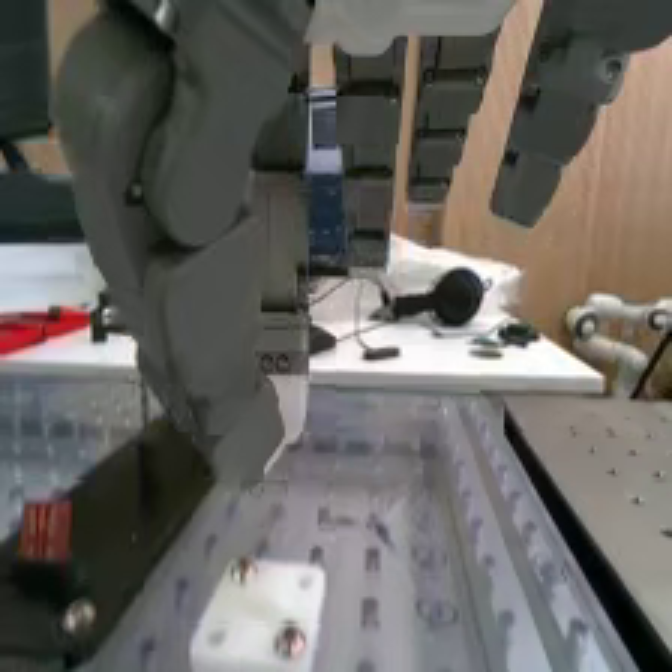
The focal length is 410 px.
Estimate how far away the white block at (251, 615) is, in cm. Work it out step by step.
True size ~ 4.0 cm
Edges: (205, 615), (322, 615)
Size in pixels = 322 - 205 = 117 px
Distance = focal length * true size / size in pixels = 410 * 4.0 / 117 = 14.0 cm
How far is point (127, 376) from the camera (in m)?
0.677
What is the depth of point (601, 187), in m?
2.306
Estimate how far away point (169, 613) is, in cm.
15.1
